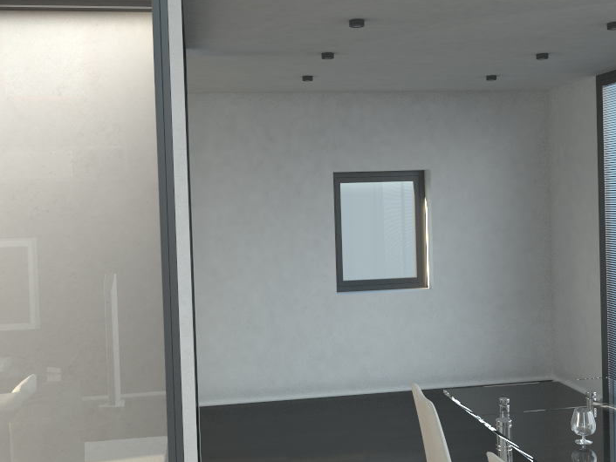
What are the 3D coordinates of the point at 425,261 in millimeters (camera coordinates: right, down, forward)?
(1099, 290, 7216)

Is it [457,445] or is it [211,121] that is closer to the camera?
[457,445]

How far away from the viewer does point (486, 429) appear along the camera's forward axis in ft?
18.9

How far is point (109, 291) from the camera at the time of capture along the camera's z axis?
296cm

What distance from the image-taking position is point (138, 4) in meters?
2.94

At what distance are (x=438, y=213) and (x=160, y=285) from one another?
440 centimetres

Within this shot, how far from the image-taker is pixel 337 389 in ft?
22.7

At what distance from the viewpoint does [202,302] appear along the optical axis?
6.74 metres

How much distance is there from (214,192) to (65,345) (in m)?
3.85

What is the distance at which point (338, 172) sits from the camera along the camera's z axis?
7.04m

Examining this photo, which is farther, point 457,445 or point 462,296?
point 462,296

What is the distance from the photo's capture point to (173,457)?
301 centimetres

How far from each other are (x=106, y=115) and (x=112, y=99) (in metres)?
0.06

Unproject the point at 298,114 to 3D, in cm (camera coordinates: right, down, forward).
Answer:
(-8, -102, 680)

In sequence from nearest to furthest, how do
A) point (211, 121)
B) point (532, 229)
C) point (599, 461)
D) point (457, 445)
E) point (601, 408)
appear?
point (599, 461) < point (601, 408) < point (457, 445) < point (211, 121) < point (532, 229)

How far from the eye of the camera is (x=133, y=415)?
2.99 m

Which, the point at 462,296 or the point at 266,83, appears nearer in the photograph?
the point at 266,83

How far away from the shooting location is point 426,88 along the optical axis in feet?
22.1

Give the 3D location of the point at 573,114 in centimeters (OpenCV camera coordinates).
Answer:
(230, -101, 662)

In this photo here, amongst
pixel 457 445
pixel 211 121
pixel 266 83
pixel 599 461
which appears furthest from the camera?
pixel 211 121

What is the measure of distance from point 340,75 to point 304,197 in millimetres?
1328

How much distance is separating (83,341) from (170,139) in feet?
2.73

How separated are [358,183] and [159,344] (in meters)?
4.33
